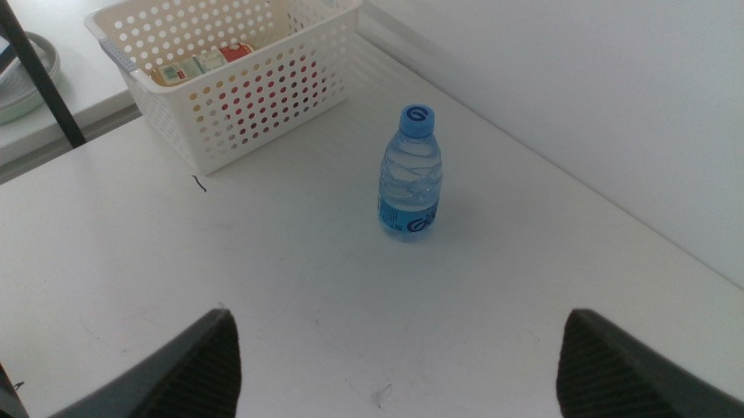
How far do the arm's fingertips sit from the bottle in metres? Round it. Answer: roughly 0.39 metres
